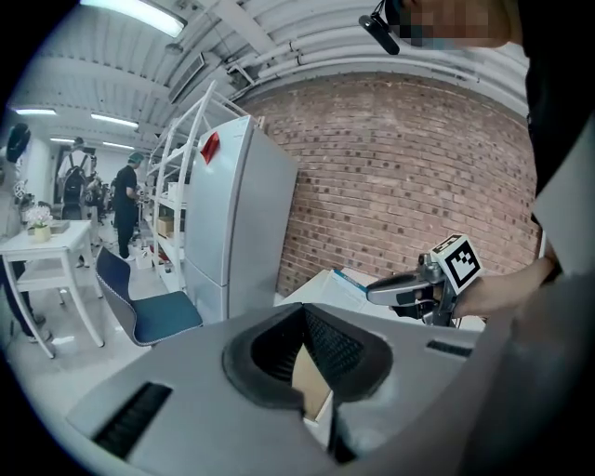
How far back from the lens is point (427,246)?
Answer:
About 702 mm.
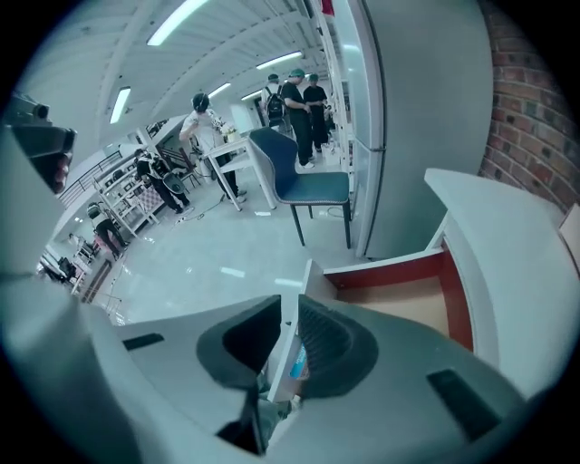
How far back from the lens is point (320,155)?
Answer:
About 2513 mm.
